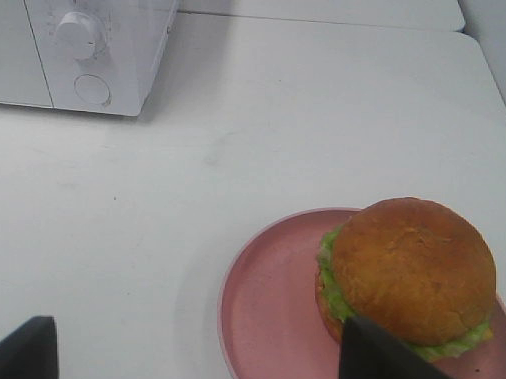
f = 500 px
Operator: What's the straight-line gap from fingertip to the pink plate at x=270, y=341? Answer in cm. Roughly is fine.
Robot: Around 26 cm, I'd say.
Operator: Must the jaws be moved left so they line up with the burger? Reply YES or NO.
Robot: NO.
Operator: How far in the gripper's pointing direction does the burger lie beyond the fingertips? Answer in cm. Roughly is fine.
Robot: About 17 cm, forward only.
